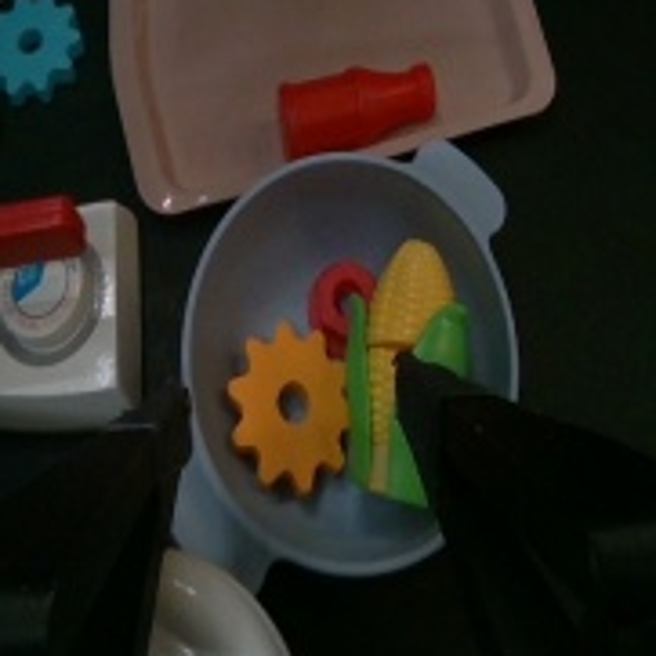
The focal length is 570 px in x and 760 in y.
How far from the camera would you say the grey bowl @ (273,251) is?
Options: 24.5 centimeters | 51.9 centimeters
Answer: 24.5 centimeters
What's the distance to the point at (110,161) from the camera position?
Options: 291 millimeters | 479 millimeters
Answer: 291 millimeters
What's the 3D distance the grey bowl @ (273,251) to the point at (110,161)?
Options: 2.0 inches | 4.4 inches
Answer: 4.4 inches
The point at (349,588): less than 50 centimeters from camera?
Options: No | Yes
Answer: Yes
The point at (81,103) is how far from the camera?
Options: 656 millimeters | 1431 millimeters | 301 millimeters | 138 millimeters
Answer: 301 millimeters
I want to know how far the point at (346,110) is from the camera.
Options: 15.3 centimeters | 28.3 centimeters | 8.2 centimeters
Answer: 28.3 centimeters
